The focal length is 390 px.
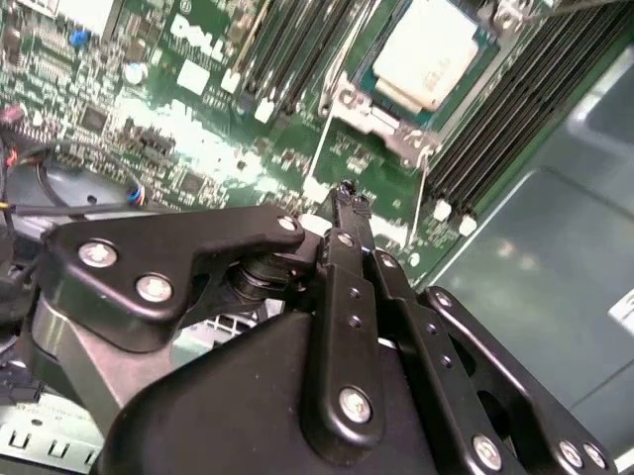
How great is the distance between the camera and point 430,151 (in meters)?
0.221

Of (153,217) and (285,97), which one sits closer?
(153,217)

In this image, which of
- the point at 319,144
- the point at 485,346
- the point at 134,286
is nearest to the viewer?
the point at 134,286

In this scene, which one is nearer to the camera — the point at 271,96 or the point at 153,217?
the point at 153,217

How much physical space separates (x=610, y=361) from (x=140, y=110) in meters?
0.240

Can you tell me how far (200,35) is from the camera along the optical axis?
188mm

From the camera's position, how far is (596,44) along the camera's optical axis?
202mm

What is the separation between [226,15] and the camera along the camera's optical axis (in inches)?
7.28

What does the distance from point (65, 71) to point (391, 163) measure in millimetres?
176

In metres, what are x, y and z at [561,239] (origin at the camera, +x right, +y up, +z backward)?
(0.121, -0.002, -0.191)

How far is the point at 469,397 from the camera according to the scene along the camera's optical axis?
0.256 ft

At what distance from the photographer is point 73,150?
0.689 feet

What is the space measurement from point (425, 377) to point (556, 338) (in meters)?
0.124

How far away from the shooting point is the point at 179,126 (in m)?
0.208

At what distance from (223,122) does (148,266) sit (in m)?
0.153

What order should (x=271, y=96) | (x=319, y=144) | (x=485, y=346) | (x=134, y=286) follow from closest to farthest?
(x=134, y=286)
(x=485, y=346)
(x=271, y=96)
(x=319, y=144)

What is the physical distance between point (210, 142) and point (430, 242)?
5.89 inches

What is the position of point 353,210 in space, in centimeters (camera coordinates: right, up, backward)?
(1.5, 1.0, -15.7)

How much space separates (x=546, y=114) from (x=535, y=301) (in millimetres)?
105

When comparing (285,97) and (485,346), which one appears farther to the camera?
(285,97)

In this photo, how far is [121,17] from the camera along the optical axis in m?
0.182

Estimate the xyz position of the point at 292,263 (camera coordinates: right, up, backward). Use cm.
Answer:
(-0.7, -0.8, -11.2)

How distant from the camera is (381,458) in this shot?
6.4 centimetres
